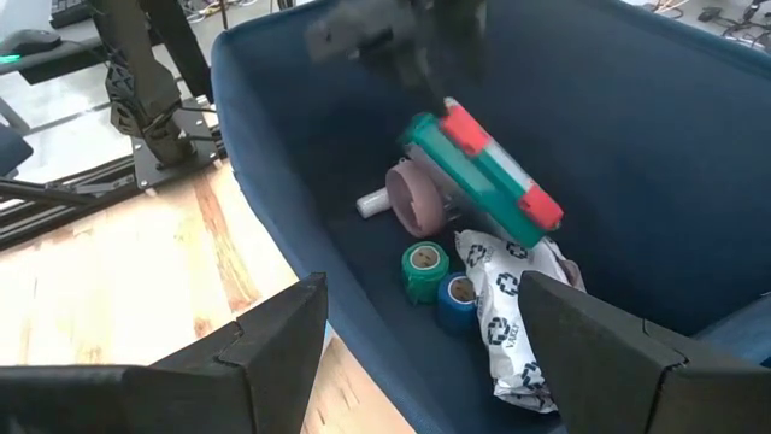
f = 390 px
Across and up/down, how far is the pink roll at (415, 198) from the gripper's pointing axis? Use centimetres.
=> right 1.9 / down 6.7
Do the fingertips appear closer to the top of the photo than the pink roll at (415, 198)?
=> no
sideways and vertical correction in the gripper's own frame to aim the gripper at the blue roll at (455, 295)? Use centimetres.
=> right 5.6 / down 14.4
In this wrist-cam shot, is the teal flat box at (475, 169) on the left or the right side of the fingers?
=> right
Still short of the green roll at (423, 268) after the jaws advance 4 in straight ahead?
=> yes
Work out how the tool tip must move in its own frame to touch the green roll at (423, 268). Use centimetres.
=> right 2.7 / down 13.0 / forward 26.1
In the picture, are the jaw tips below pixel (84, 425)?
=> no
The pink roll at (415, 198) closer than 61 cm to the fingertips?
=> yes
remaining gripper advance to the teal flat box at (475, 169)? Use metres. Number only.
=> 0.210
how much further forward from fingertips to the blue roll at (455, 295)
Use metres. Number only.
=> 0.231
